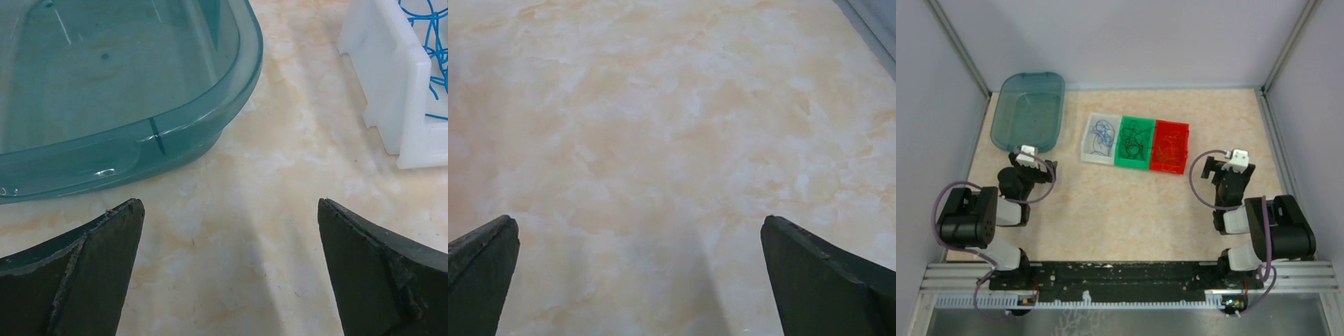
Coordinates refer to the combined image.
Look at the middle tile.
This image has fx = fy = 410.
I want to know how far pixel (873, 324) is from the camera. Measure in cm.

It's roughly 8.1 cm from the lens.

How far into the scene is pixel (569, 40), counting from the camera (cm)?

About 29.6 cm.

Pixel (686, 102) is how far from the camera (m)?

About 0.271 m from the camera.

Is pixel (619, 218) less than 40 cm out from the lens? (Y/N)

Y.

